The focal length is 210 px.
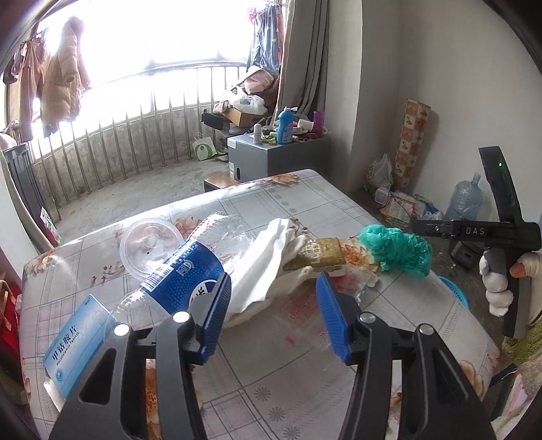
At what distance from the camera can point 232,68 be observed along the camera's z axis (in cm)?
167.3

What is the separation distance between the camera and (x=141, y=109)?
143.5 centimetres

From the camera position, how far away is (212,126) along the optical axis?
1551 millimetres

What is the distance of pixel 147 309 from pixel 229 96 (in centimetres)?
154.2

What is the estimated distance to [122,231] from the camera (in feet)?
1.021

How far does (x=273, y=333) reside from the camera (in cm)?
19.4

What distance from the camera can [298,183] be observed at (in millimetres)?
450

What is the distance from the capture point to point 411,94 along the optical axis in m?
1.093

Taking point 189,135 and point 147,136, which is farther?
point 189,135

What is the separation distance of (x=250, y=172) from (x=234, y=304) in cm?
99.3

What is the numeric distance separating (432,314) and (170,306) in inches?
11.99

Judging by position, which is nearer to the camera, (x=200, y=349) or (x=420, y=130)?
(x=200, y=349)

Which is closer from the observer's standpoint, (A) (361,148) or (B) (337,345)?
(B) (337,345)

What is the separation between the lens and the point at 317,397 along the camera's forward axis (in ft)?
0.457

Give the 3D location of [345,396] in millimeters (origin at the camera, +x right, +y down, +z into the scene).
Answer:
(68, 155, 137)

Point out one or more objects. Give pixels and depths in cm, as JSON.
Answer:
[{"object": "white rag", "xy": [267, 271], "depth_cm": 19.1}, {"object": "tabletop", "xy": [287, 389], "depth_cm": 14.7}]

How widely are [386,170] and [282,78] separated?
96.3cm

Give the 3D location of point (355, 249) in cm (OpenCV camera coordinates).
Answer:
(12.8, 3.1, 29.6)
